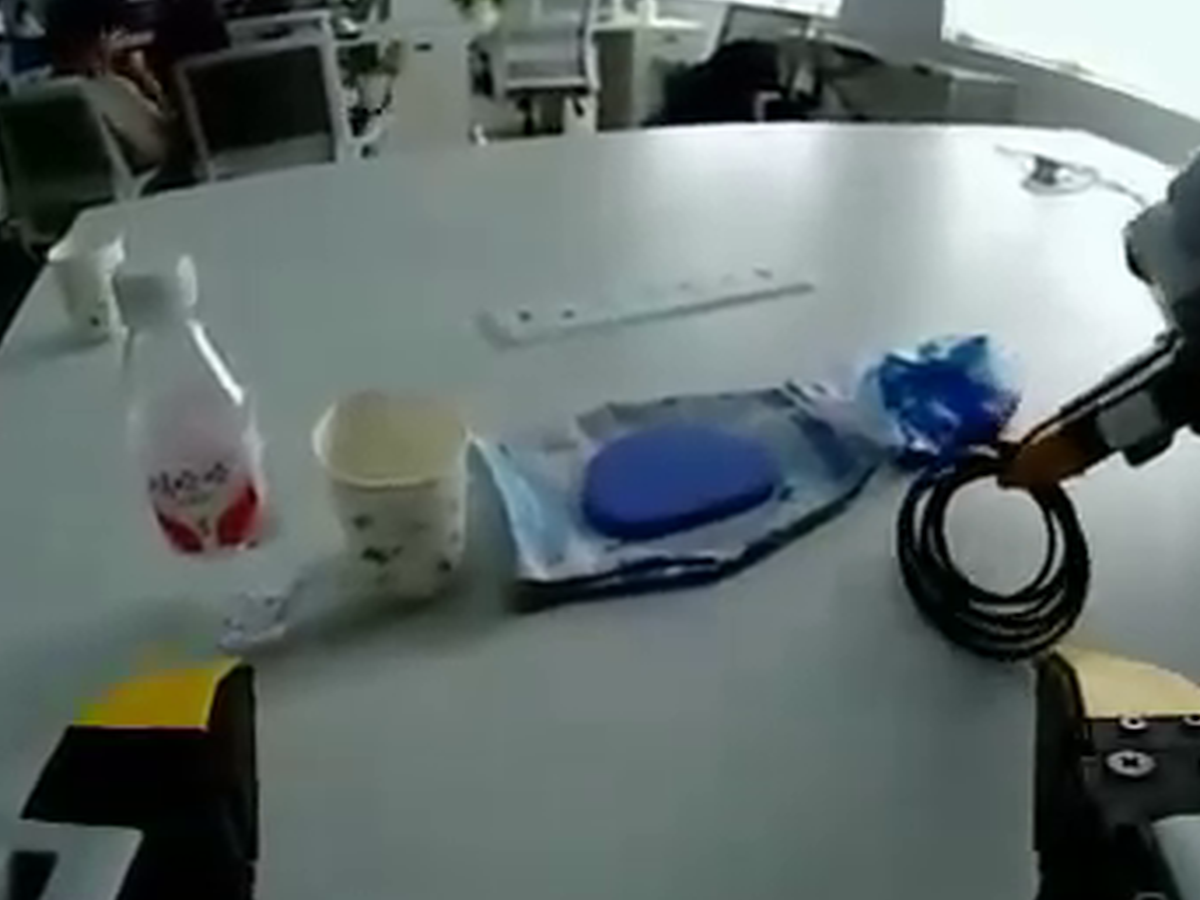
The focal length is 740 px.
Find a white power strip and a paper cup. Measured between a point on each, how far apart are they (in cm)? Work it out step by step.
White power strip: at (523, 323), depth ~ 56.6 cm
Paper cup: at (390, 446), depth ~ 32.8 cm
Difference in the image plane ~ 7.3 cm
Depth difference = 56.6 - 32.8 = 23.8 cm
Total distance = sqrt(difference in the image plane**2 + depth difference**2) = sqrt(7.3**2 + 23.8**2) = 24.9 cm
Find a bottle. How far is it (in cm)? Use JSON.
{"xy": [194, 439], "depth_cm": 23.3}
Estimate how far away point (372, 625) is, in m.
0.306
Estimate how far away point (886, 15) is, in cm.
275.3
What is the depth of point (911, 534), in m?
0.348
